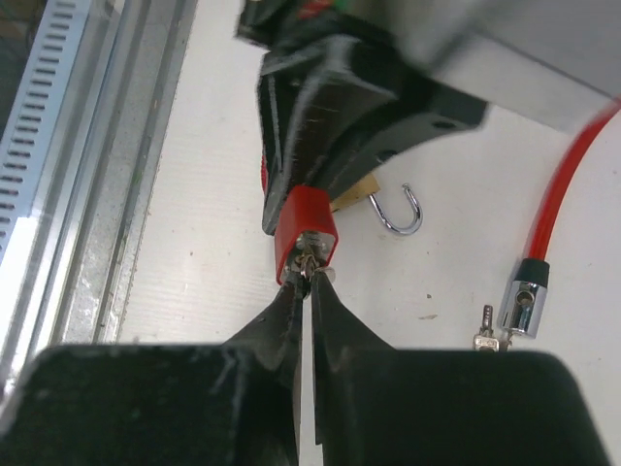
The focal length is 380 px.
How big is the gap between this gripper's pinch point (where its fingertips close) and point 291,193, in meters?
0.041

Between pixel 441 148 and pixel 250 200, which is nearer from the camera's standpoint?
pixel 250 200

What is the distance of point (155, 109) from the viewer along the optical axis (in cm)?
32.0

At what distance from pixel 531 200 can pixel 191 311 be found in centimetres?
29.7

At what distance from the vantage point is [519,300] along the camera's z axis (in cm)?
28.8

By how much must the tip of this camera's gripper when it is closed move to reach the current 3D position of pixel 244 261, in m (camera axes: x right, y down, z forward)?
(-0.052, 0.003, 0.148)

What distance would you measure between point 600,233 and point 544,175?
0.223ft

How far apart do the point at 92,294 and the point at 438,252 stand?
0.274m

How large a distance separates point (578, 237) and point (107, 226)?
0.393m

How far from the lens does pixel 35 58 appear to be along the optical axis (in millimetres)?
321

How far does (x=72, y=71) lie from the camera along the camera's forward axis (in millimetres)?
322

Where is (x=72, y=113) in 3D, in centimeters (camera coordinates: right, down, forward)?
(-20.1, -10.3, 31.4)

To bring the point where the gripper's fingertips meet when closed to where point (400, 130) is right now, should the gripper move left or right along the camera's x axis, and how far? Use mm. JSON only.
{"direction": "right", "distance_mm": 32}

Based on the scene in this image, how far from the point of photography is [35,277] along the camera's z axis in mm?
286

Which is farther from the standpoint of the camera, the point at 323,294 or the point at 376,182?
the point at 376,182

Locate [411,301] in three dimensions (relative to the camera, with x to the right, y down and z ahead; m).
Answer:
(0.079, 0.052, 0.300)

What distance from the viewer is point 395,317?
0.973 ft

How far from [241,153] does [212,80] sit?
73mm

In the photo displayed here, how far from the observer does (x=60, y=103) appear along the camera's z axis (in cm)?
31.5

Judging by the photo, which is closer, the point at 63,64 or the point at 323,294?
the point at 323,294

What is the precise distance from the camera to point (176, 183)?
30.6cm

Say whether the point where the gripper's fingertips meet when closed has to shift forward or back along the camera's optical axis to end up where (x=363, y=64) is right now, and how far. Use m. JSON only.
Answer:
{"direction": "back", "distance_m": 0.050}

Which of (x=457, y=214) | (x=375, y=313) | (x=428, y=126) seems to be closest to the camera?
(x=428, y=126)

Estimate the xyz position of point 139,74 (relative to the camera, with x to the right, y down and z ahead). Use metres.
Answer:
(-0.151, -0.141, 0.326)

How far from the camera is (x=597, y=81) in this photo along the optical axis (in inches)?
2.37

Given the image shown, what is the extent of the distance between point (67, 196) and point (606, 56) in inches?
13.49

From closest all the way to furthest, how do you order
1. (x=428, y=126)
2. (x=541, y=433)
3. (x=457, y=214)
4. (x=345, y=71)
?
(x=541, y=433) → (x=345, y=71) → (x=428, y=126) → (x=457, y=214)
